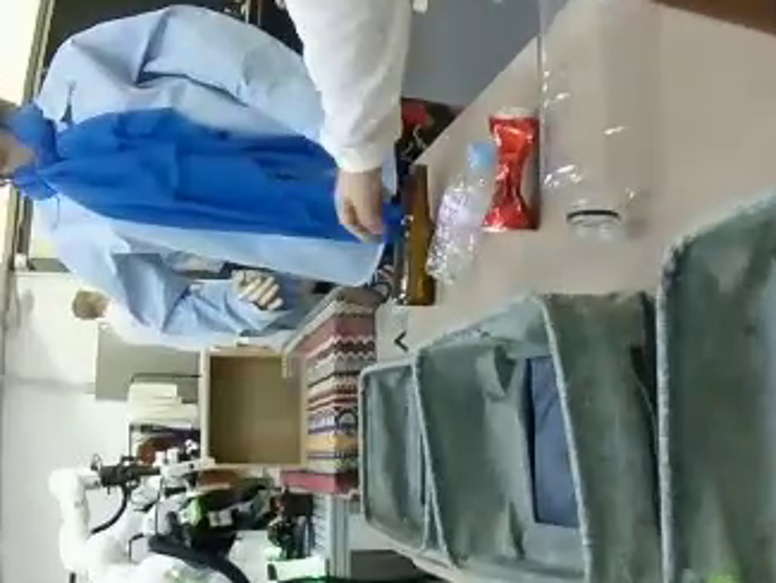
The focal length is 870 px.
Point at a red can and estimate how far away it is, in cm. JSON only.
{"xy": [516, 130], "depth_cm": 83.2}
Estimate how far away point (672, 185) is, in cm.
61.7
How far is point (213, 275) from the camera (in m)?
1.579
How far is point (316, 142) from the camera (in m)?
1.360
